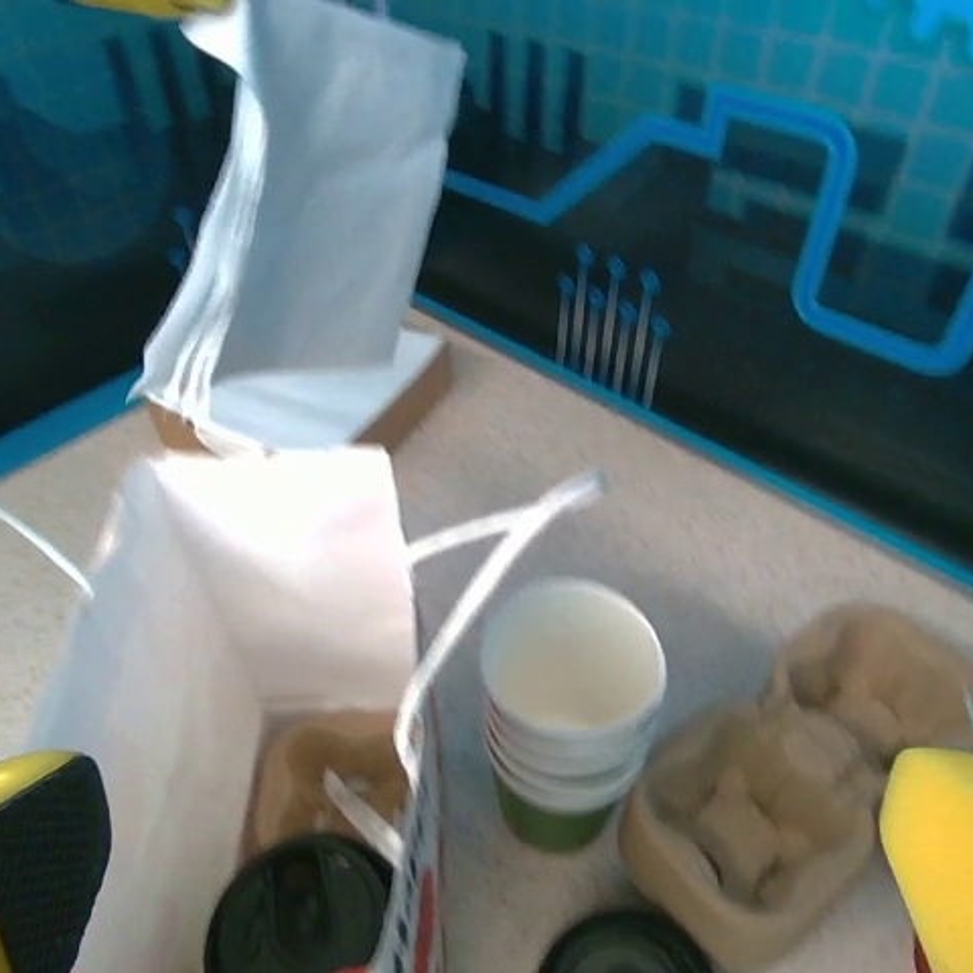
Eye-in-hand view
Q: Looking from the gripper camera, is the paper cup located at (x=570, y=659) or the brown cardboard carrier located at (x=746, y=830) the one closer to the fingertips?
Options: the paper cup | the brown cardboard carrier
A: the paper cup
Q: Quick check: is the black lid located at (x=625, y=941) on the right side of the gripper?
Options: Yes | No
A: Yes
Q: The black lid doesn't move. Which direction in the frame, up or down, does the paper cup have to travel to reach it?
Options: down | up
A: down
